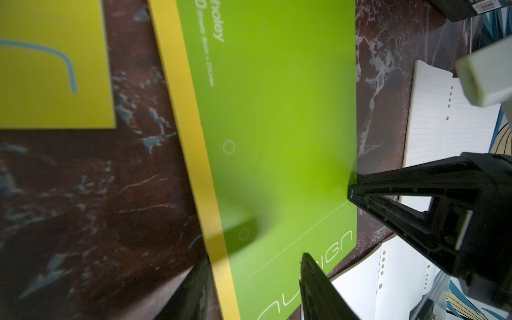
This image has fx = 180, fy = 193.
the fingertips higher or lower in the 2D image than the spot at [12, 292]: higher
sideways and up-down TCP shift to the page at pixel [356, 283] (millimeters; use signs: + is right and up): 119, -128
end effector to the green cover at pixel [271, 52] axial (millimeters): 57
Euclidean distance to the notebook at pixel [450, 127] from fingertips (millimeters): 431
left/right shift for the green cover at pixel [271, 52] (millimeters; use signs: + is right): 9
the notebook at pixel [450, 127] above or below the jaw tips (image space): above
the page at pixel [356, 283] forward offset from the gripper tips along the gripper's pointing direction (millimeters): 62
